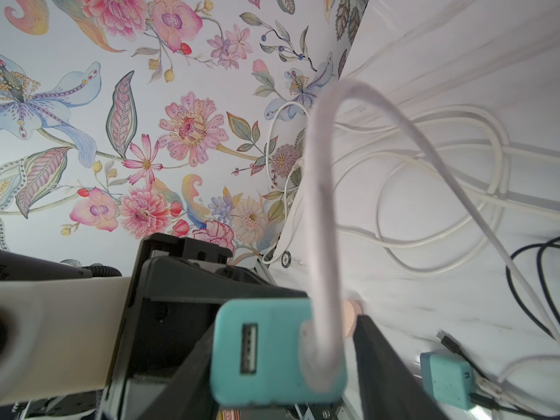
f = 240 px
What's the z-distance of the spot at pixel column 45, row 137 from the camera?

Roughly 449 millimeters.

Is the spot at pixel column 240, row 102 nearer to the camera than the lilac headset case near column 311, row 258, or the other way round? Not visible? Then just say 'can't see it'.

can't see it

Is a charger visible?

Yes.

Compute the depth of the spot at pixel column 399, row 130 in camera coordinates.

Roughly 387 millimeters.

